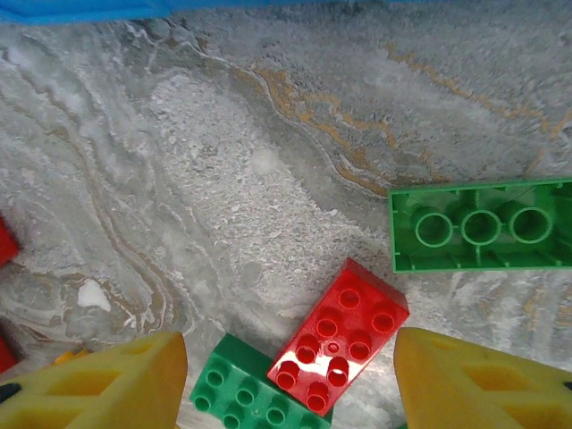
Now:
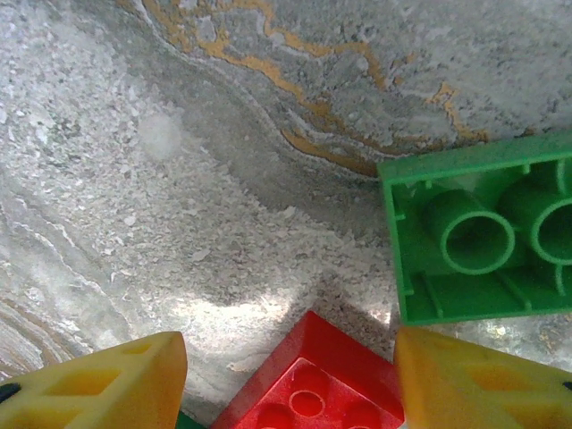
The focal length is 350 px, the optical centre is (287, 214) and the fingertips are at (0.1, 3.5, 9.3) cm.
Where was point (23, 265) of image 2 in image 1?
[158, 231]
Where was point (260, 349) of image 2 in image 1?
[302, 301]
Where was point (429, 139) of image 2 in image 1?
[417, 178]
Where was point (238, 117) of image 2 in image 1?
[311, 155]
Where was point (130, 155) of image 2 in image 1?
[244, 170]
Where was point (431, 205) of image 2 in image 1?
[414, 212]
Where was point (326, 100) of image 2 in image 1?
[362, 151]
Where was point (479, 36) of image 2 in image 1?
[445, 127]
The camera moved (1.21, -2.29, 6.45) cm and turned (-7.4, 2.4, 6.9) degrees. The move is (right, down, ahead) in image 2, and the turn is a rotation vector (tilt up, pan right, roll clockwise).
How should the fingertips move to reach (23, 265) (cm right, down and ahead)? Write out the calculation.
In image 1: (158, 231)
Lens distortion: small
With the camera's turn undone = (158, 231) rotated by (7.4, -2.4, -6.9) degrees = (142, 202)
Disparity in x = 142 − 23 = 119 px
Pixels from centre = 142 − 287 = -145 px
Depth = (focal length × move right − pixels from centre × move ahead) / disparity = (350 × 1.21 − (-145) × 6.45) / 119 = (423.5 − (-935.25)) / 119 = 1358.75 / 119 = 11.4 cm
Right of the camera = (x − centre x) × depth / focal length = (23 − 287) × 11.4 / 350 = -8.6 cm
Down from the camera = (y − centre y) × depth / focal length = (265 − 214) × 11.4 / 350 = 1.7 cm
Offset = (right, down, depth) − fingertips = (-8.6, 1.7, 11.4) − (0.1, 3.5, 9.3) = (-8.7, -1.8, 2.1) cm
Between the fingers? no
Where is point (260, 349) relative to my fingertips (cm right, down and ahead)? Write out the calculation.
In image 1: (302, 301)
Lens distortion: small
With the camera's turn undone = (302, 301) rotated by (7.4, -2.4, -6.9) degrees = (295, 253)
Disparity in y = 253 − 349 = -96 px
Pixels from centre = 253 − 214 = 39 px
Depth = (focal length × move down − pixels from centre × move ahead) / disparity = (350 × (-2.29) − 39 × 6.45) / (-96) = (-801.5 − 251.55) / (-96) = -1053.05 / (-96) = 11.0 cm
Right of the camera = (x − centre x) × depth / focal length = (260 − 287) × 11.0 / 350 = -0.8 cm
Down from the camera = (y − centre y) × depth / focal length = (349 − 214) × 11.0 / 350 = 4.2 cm
Offset = (right, down, depth) − fingertips = (-0.8, 4.2, 11.0) − (0.1, 3.5, 9.3) = (-0.9, 0.7, 1.7) cm
Between the fingers? maybe
